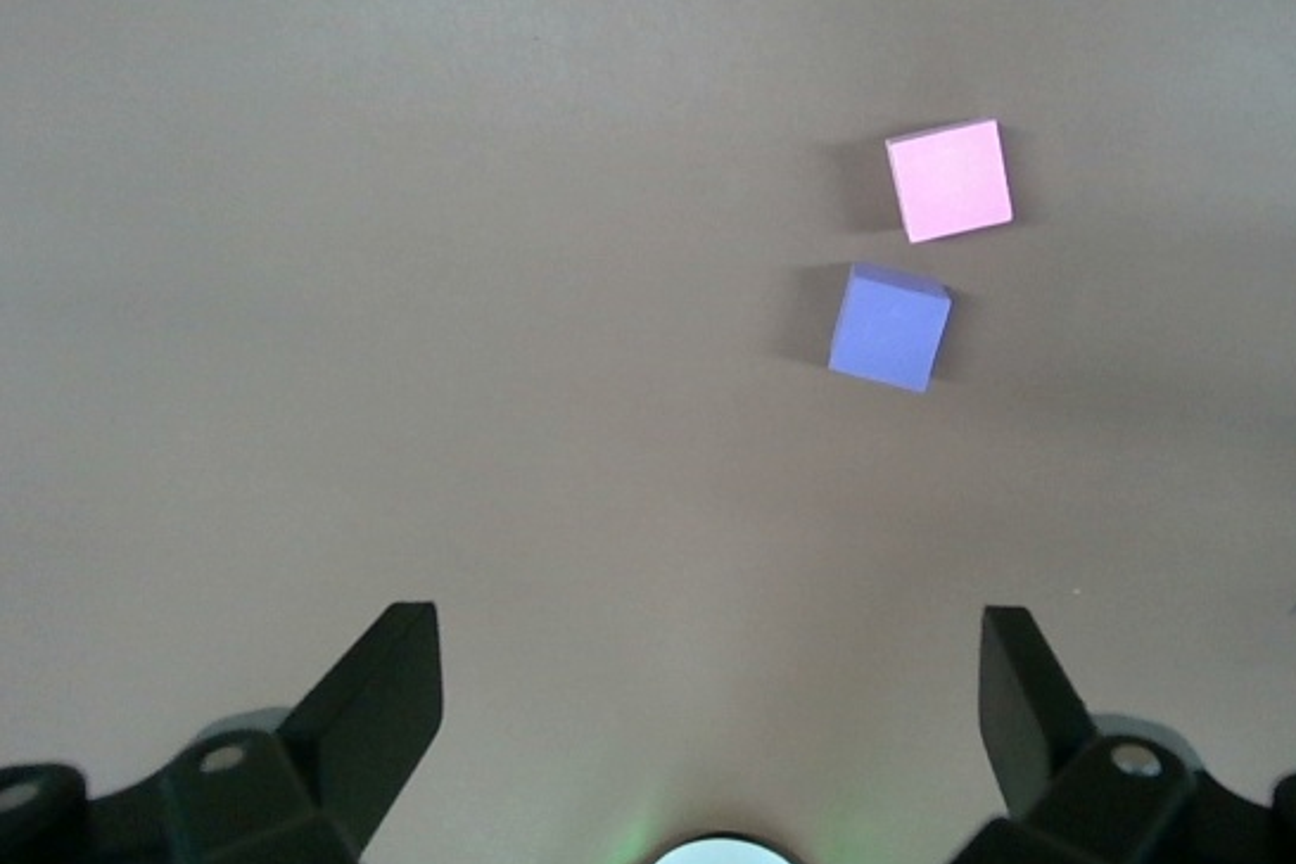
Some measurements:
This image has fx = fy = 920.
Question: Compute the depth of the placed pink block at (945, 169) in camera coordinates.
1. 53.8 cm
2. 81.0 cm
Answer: 1

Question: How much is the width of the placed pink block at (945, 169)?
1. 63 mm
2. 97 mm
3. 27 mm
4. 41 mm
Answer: 1

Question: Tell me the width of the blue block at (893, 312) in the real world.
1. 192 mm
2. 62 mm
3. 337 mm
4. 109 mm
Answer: 2

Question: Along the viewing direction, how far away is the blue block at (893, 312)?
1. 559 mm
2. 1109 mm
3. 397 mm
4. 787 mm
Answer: 1

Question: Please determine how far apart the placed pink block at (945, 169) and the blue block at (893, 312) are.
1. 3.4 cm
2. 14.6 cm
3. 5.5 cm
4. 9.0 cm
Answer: 4

